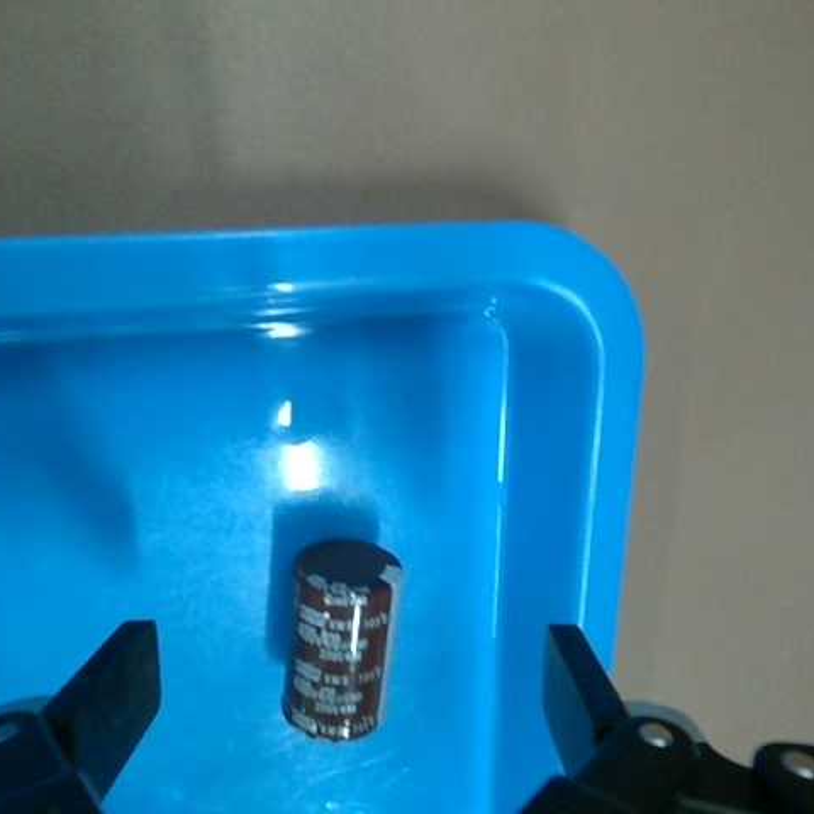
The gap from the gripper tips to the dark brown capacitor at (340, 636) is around 0.3 inches.
